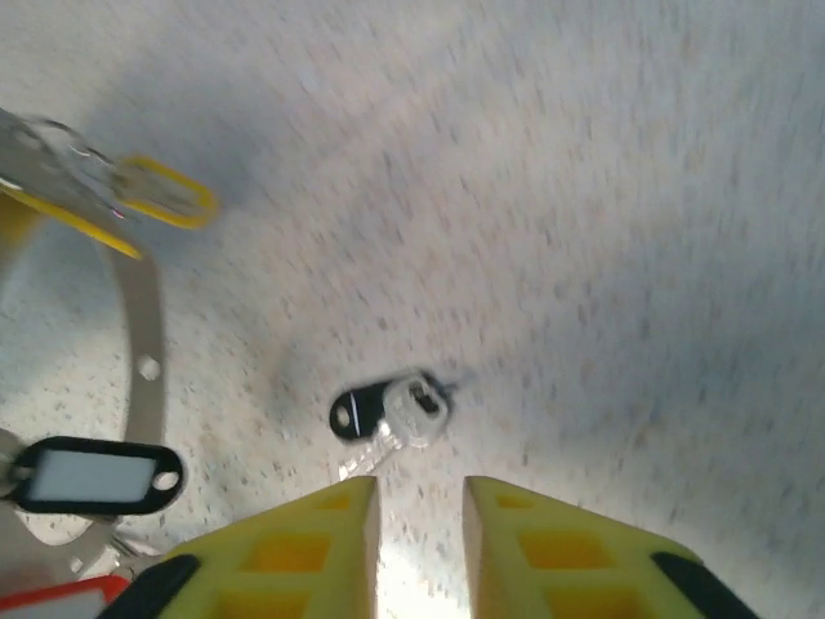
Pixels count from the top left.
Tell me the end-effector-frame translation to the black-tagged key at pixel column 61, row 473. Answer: Left 10.5 cm; down 3.4 cm; forward 4.2 cm.
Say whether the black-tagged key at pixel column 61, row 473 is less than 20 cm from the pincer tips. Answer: Yes.
